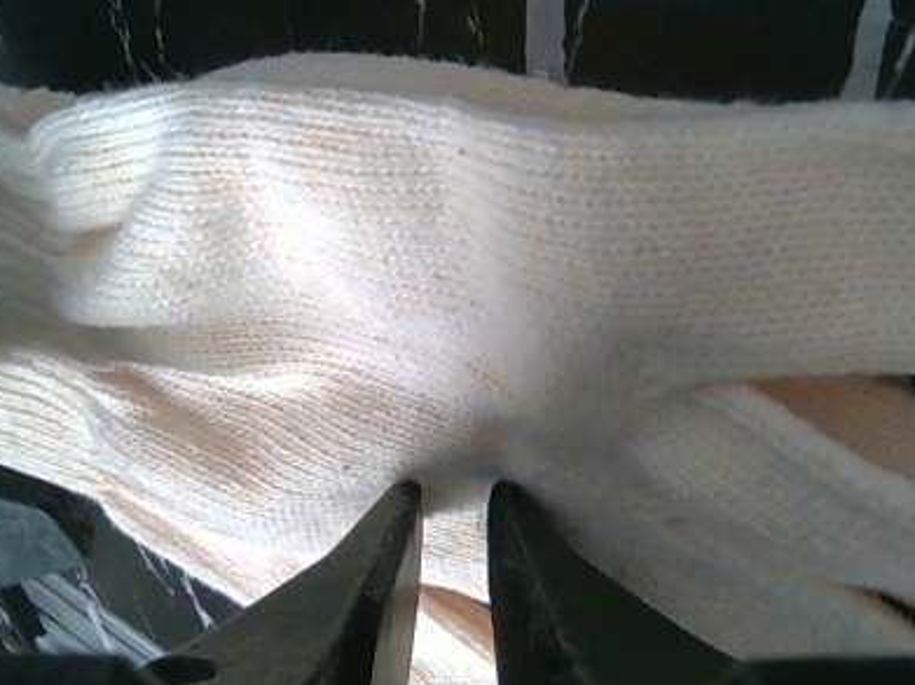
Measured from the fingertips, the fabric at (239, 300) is 0.047 m away.
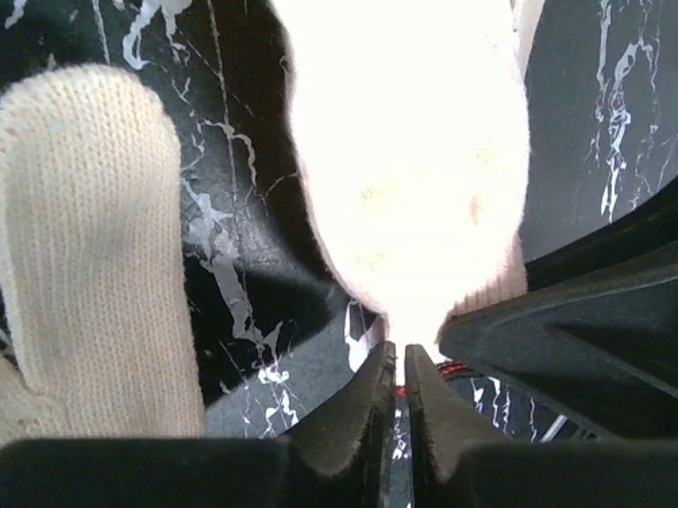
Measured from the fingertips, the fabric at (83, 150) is 0.092 m away.
